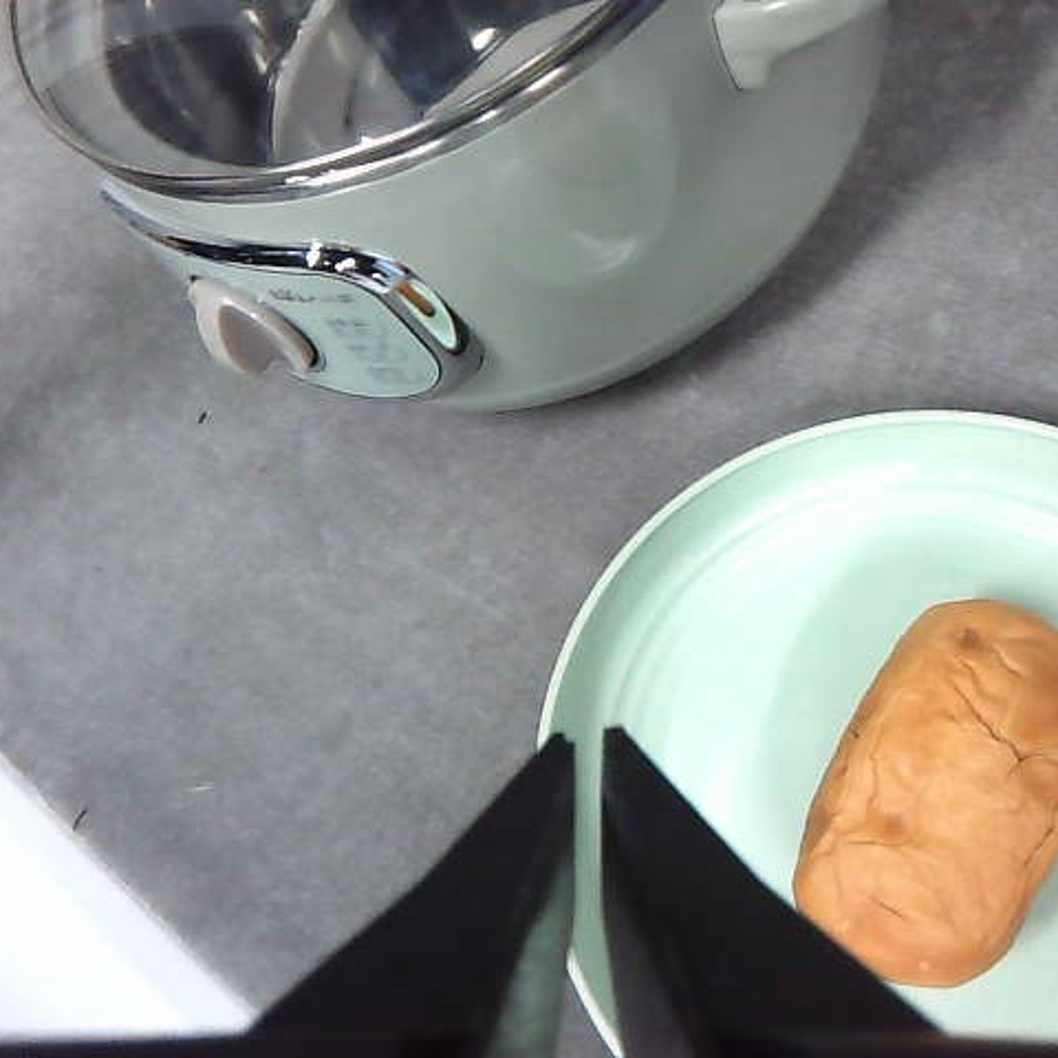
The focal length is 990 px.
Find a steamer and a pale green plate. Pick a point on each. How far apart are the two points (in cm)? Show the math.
Steamer: pixel (589, 221), depth ≈ 25.3 cm
Pale green plate: pixel (743, 620), depth ≈ 29.6 cm
Difference in the image plane ≈ 11.5 cm
Depth difference = 29.6 - 25.3 = 4.3 cm
Distance = sqrt(difference in the image plane^2 + depth difference^2) = sqrt(11.5^2 + 4.3^2) = 12.3 cm
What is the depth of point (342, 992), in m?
0.07
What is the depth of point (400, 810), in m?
0.32
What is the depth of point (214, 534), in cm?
38.5
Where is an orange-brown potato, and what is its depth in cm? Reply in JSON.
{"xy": [957, 785], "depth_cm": 21.7}
